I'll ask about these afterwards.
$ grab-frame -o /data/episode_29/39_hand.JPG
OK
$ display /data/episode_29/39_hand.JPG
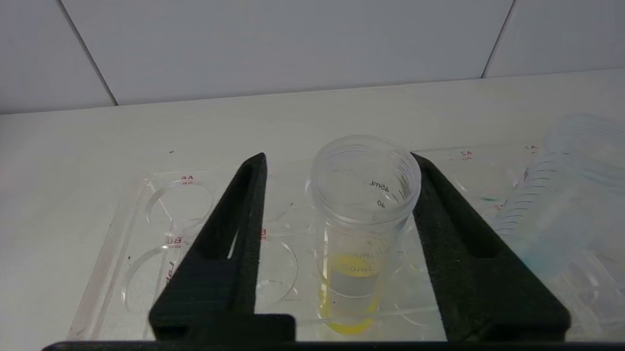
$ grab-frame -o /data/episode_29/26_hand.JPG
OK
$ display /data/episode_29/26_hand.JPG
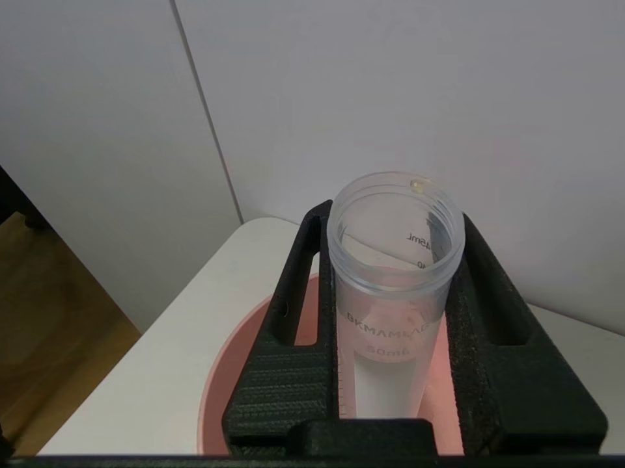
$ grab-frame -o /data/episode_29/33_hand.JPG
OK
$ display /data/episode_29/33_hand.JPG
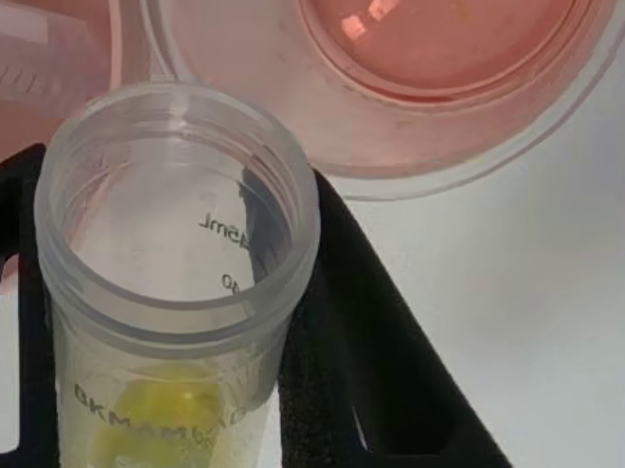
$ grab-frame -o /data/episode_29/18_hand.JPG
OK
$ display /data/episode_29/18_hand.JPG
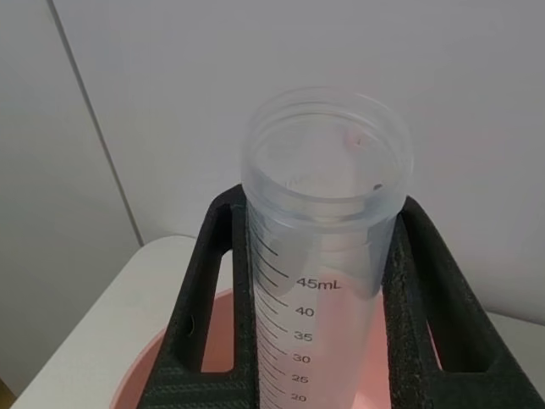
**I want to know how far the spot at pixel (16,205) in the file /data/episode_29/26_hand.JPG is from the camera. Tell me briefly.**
Around 84.9 cm.

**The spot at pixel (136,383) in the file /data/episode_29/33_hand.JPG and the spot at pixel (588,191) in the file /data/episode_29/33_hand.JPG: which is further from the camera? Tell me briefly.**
The spot at pixel (588,191) in the file /data/episode_29/33_hand.JPG.

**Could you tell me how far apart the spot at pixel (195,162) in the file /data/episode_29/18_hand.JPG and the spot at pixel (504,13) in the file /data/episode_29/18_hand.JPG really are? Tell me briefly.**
approx 18.9 cm

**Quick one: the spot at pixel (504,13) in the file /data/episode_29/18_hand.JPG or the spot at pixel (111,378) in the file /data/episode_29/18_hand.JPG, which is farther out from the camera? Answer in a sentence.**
The spot at pixel (111,378) in the file /data/episode_29/18_hand.JPG, it's more distant.

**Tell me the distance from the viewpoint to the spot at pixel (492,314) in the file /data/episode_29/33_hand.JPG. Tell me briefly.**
Estimated at 27.6 cm.

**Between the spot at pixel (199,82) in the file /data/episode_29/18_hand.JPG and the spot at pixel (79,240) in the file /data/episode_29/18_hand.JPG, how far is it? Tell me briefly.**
Around 22.2 cm, point to point.

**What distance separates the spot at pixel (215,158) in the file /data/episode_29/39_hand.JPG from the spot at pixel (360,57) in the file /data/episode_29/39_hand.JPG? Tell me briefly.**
Roughly 17.9 cm.

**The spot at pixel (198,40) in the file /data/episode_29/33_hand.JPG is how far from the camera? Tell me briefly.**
Close to 27.6 cm.

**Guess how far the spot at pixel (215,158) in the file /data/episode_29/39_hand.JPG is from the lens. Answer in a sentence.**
It's roughly 28.1 cm from the lens.

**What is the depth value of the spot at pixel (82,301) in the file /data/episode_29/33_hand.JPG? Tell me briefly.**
Roughly 9.6 cm.

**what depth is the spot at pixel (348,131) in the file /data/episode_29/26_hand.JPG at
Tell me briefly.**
Close to 26.7 cm.

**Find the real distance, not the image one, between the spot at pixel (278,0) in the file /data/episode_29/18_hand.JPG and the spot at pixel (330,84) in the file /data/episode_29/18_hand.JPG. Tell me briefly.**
About 4.5 cm apart.

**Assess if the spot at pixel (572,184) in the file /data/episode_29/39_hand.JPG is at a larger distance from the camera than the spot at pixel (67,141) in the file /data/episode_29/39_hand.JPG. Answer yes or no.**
no

